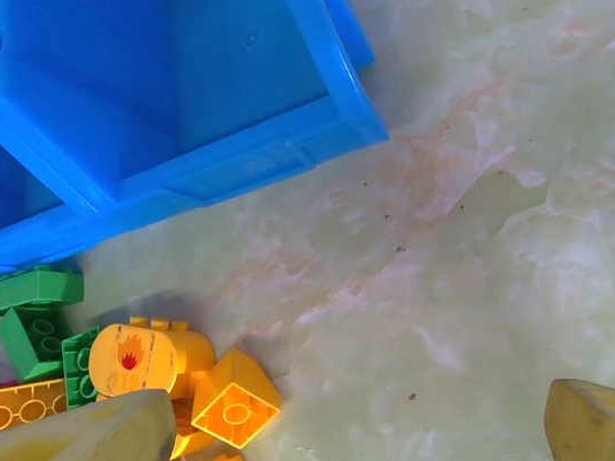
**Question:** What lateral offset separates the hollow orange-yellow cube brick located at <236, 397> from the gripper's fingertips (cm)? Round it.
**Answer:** left by 6

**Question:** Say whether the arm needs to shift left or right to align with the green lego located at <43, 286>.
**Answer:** left

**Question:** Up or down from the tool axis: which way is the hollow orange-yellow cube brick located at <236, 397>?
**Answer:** down

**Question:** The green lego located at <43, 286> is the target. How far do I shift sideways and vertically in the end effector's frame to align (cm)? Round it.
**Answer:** left by 20 / down by 7

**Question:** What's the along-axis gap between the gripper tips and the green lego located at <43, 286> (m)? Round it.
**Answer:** 0.17

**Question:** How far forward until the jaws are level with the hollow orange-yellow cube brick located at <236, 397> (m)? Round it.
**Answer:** 0.09

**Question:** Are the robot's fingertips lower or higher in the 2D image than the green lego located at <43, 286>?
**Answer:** lower

